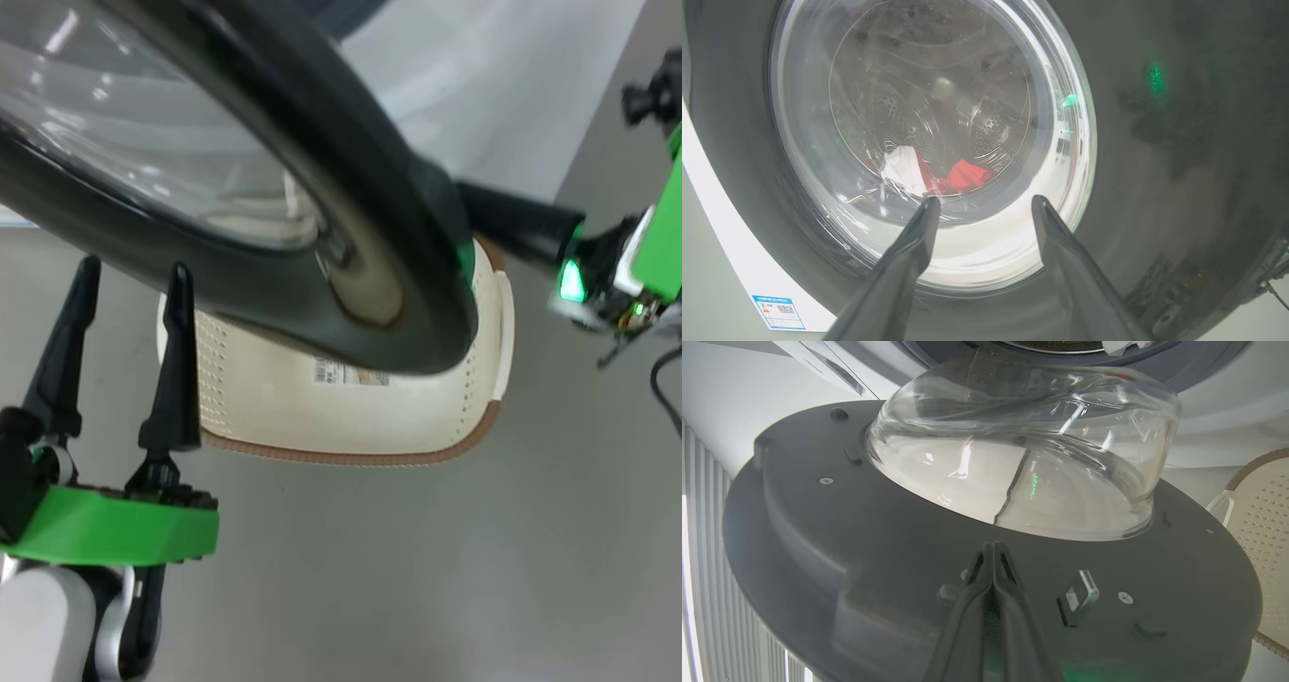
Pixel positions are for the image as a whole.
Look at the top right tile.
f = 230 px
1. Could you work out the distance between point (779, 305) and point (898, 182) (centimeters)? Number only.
33.1
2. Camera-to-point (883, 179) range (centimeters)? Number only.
38.5
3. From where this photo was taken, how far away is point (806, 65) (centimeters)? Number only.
25.7
